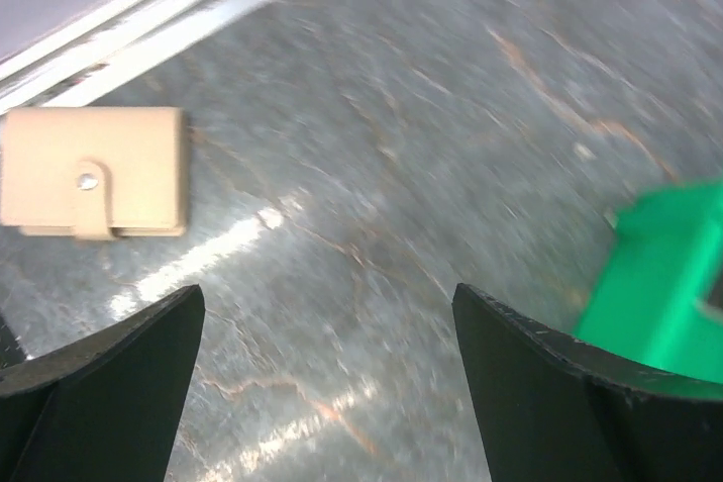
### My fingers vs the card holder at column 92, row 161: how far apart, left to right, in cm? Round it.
Left: 14 cm

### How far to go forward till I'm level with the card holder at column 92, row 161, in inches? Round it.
Approx. 5 in

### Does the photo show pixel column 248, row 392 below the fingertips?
Yes

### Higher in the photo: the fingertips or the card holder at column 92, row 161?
The card holder at column 92, row 161

